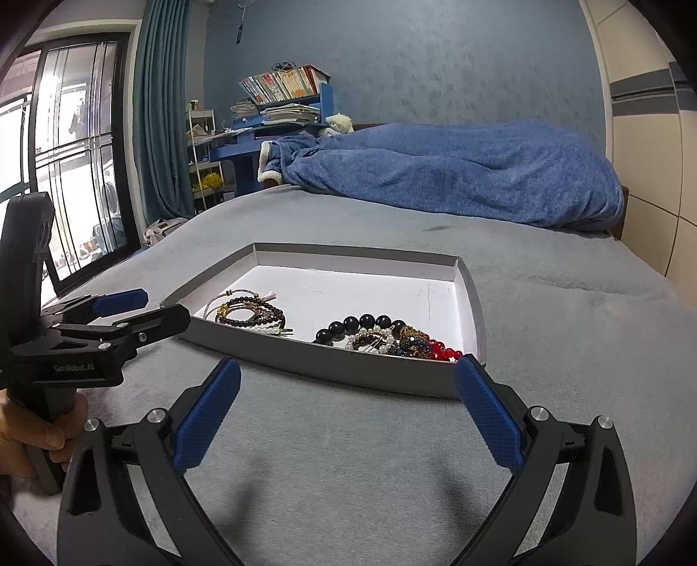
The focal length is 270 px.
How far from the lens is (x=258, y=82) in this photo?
136.3 cm

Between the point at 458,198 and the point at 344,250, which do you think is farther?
the point at 458,198

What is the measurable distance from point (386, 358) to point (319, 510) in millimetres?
102

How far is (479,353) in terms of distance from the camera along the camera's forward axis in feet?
0.56

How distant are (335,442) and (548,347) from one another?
214 millimetres

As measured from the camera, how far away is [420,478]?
118mm

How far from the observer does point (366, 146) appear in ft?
3.58

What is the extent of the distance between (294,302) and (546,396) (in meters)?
0.26

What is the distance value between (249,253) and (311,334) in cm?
18.9

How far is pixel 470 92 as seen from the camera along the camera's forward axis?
1.18 metres

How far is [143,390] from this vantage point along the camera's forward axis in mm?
167

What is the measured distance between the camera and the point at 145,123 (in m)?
1.25

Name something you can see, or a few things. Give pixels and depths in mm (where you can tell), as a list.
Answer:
- rumpled blue blanket [457, 169]: 764 mm
- white soft toy [340, 122]: 1421 mm
- blue desk [243, 147]: 1388 mm
- large dark-framed window [66, 151]

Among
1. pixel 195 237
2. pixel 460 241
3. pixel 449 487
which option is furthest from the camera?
pixel 195 237

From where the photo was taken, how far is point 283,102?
1.41 meters

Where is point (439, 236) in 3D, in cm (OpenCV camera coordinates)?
(18.6, -9.7, 50.0)

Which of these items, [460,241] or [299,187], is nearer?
[460,241]

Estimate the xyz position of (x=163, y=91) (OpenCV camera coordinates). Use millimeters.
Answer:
(-1358, -1450, 1241)
